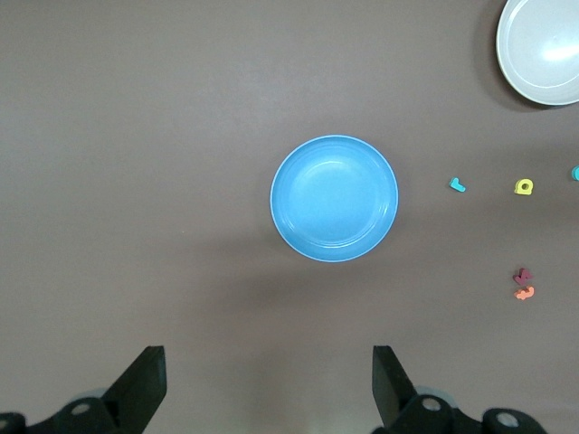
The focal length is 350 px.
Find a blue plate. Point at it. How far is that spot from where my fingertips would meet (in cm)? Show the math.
Where the fingertips would meet: at (270, 353), depth ≈ 16.4 cm
Blue plate: at (335, 189), depth ≈ 55.4 cm
Forward = object depth - fingertip depth = 55.4 - 16.4 = 39.0 cm
Right of the fingertips ≈ 7.8 cm
Down from the fingertips ≈ -11.2 cm
Distance = √(forward² + right² + down²) = √(39.0² + 7.8² + (-11.2)²) = 41.3 cm
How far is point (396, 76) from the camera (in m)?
0.530
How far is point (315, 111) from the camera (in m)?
0.538
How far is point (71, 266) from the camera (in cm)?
57.6
